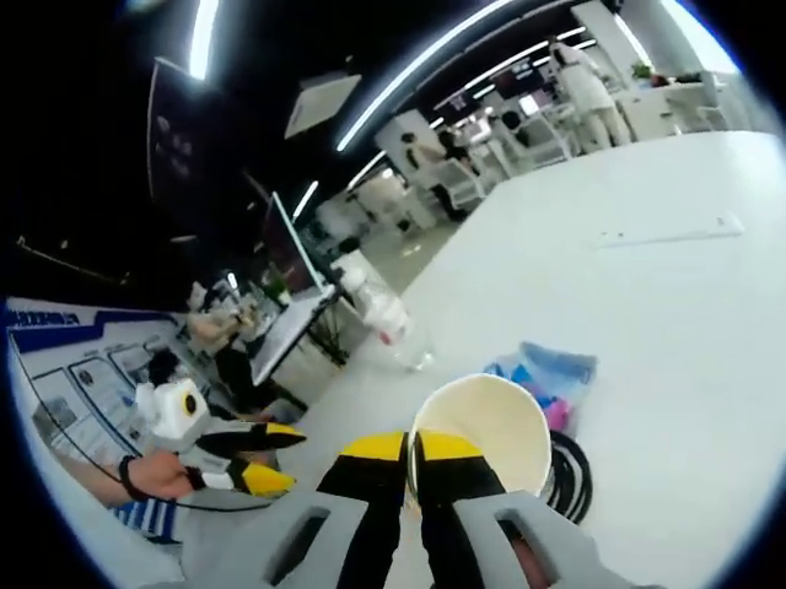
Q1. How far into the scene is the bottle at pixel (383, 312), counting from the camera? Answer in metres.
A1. 0.345 metres.

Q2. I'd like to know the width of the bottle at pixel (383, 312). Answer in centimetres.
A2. 5.4 centimetres.

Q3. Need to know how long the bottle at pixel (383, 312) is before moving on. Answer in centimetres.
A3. 18.2 centimetres.

